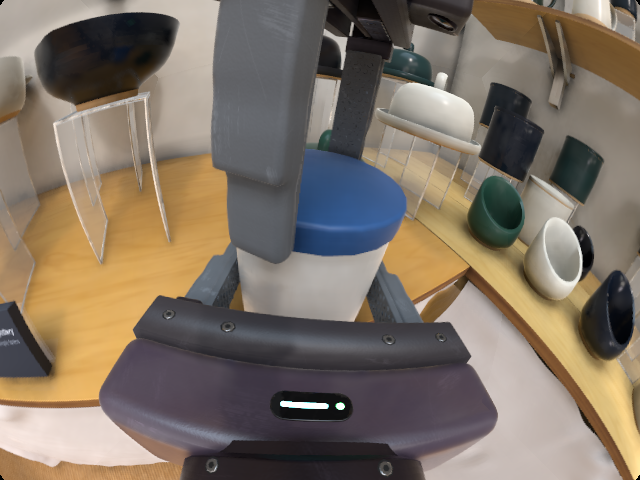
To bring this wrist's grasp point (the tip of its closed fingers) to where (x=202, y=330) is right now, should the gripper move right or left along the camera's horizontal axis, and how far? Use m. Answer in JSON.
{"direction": "left", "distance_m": 0.025}

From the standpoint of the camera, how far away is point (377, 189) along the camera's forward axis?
0.345 ft

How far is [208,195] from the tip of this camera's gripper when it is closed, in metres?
0.185

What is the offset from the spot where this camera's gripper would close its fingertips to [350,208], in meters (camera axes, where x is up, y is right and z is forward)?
(0.023, 0.021, -0.076)

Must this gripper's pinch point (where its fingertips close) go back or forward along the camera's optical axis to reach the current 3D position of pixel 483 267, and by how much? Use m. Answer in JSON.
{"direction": "forward", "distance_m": 0.081}

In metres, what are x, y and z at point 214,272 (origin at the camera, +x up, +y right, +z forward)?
(-0.016, -0.053, 0.111)

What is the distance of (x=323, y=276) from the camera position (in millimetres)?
92

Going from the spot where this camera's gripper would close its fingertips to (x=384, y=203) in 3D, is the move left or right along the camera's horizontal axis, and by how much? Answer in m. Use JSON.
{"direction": "right", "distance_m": 0.036}

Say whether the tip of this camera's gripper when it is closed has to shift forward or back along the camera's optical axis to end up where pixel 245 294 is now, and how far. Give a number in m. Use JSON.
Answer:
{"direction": "back", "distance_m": 0.039}

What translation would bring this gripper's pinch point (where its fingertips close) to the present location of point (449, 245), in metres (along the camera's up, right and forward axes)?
(0.005, 0.171, 0.105)

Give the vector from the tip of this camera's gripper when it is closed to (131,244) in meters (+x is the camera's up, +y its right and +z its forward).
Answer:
(0.007, -0.178, 0.024)

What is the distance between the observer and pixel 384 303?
11.5 centimetres

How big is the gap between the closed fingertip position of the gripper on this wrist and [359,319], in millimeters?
62

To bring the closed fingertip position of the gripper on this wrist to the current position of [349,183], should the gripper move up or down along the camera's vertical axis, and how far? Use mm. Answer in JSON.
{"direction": "up", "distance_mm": 37}

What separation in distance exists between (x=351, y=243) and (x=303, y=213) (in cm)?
1.9

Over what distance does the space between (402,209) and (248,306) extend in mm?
97

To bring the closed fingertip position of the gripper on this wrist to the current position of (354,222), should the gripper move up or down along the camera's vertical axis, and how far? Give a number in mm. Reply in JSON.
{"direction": "up", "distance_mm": 18}

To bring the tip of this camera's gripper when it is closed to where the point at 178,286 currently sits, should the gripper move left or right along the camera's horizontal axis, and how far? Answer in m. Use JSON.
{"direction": "left", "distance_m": 0.102}

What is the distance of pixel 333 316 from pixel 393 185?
71 mm

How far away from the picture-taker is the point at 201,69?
29.1 centimetres
